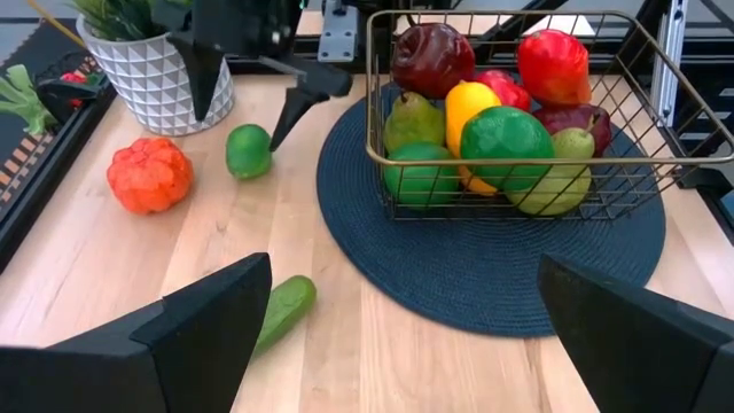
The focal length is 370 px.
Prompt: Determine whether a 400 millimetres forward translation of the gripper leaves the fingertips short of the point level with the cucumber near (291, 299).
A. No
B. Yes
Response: A

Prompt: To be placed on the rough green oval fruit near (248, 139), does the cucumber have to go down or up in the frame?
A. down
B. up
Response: B

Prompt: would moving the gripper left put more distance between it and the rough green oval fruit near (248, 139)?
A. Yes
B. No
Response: B

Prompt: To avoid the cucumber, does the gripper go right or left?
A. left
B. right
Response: B

